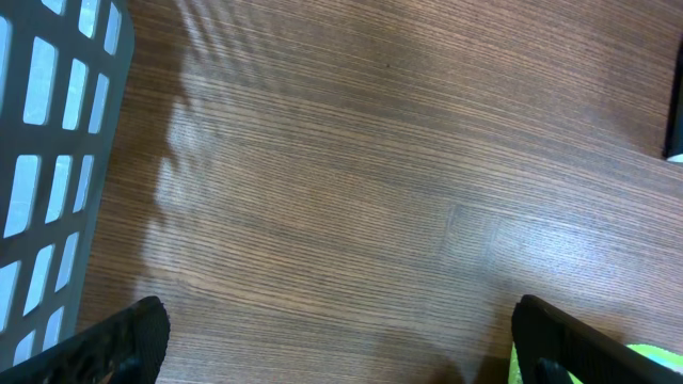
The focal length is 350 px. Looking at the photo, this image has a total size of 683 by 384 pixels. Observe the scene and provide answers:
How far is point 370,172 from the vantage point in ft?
0.761

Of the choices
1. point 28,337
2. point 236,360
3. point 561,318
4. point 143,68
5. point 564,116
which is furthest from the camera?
point 564,116

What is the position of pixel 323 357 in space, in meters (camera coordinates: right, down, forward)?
(-0.013, 0.113, 0.236)

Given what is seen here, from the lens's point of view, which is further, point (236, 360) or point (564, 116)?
point (564, 116)

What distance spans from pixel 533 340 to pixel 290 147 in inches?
6.78

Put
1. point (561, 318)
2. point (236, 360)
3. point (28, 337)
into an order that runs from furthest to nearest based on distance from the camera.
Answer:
point (236, 360), point (28, 337), point (561, 318)

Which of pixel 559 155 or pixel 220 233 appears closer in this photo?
pixel 220 233

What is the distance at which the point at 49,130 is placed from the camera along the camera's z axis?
0.134 m

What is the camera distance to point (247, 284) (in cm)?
22.4

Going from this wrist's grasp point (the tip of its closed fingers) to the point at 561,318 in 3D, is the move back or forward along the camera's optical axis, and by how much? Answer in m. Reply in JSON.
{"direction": "back", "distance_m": 0.019}

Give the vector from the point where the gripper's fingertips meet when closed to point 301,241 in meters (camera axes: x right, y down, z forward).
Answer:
(-0.026, -0.002, 0.133)

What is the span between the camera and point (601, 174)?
10.28 inches

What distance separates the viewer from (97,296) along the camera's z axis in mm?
210

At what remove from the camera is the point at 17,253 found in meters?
0.129

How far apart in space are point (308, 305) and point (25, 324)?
0.468ft

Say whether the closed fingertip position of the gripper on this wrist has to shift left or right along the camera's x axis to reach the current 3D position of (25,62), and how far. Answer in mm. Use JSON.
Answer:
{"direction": "left", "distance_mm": 101}

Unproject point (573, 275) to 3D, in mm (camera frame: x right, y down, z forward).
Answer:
(177, 64, 264)

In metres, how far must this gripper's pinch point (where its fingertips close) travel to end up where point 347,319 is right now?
0.151

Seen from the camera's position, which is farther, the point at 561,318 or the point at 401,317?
the point at 401,317

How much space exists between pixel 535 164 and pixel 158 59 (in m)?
0.262

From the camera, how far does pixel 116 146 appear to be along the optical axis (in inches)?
8.12

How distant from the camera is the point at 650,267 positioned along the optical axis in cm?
27.5

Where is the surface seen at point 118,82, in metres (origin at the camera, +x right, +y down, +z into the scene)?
(-0.127, -0.063, 0.195)

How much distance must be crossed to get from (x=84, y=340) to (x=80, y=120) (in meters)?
0.129

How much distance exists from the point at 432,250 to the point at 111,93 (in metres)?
0.219

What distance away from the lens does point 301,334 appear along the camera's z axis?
23.3cm

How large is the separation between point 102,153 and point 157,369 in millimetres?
151
